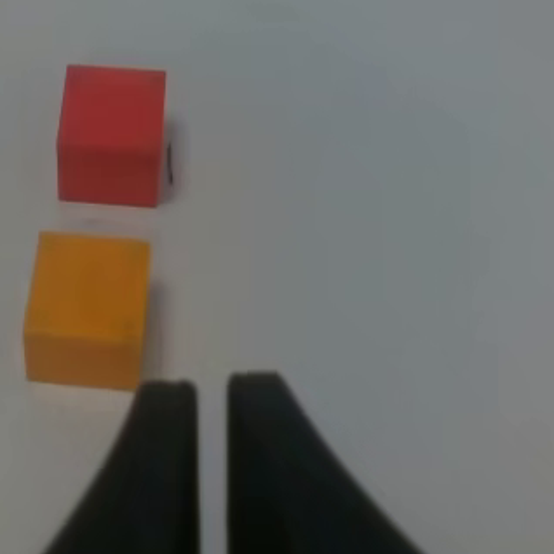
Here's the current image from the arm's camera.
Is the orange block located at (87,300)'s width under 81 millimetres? Yes
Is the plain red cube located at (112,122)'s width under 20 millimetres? No
